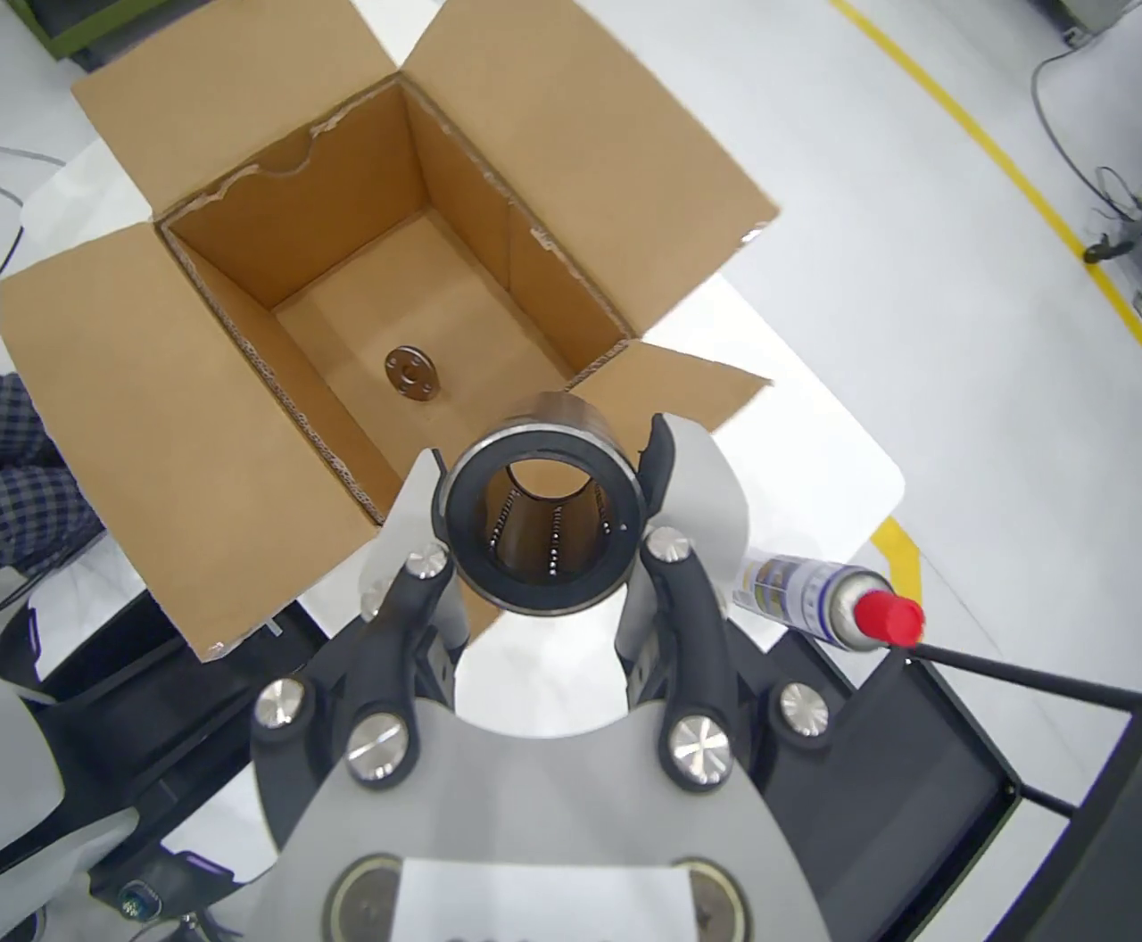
Q1. To grasp the small round metal flange, what opening width is needed?
A1. ~62 millimetres.

Q2. Could you work out the distance between the open cardboard box near (101, 359) and the small round metal flange near (412, 374)?
A2. ~232 millimetres.

Q3. What's the z-distance of the red cap from the camera?
A3. ~271 millimetres.

